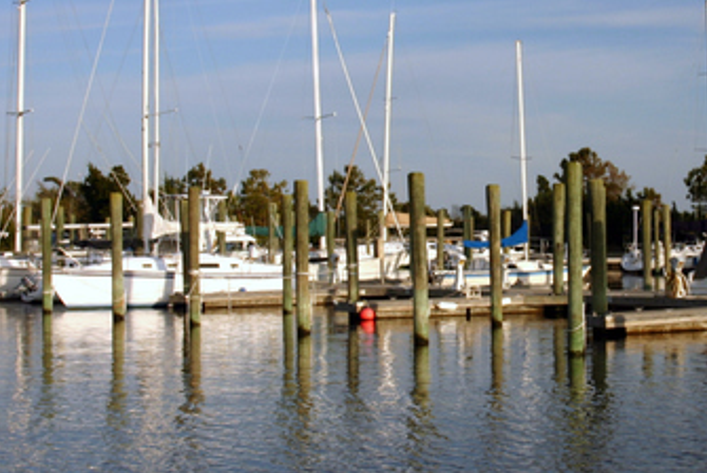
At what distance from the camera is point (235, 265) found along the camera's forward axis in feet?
156

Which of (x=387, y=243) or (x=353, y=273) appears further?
(x=387, y=243)

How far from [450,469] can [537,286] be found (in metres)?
35.7

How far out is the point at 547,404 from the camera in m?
22.7

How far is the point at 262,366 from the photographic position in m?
29.1

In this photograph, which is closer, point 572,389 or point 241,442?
point 241,442

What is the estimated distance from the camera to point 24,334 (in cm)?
3772

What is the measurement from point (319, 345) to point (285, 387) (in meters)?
7.80

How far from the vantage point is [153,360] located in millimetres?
30713

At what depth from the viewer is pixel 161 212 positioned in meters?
53.5

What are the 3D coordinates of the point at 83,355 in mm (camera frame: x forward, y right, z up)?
(31977, -6453, -2854)

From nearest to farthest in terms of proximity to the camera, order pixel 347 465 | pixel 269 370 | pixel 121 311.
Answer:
pixel 347 465
pixel 269 370
pixel 121 311

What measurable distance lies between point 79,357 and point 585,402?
543 inches

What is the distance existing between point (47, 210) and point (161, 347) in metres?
11.2

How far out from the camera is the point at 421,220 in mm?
31959

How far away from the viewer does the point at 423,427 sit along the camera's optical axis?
20.7 metres

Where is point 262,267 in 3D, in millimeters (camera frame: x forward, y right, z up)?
(48132, -3310, -1119)

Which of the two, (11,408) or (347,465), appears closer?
(347,465)

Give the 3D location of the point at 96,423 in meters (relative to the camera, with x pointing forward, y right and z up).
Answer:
(21.96, -4.21, -3.08)

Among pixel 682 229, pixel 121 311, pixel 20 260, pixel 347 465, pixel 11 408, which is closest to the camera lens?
pixel 347 465

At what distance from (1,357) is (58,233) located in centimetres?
2260

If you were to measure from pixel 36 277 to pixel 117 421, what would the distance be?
31.2m

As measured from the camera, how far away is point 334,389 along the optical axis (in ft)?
83.0
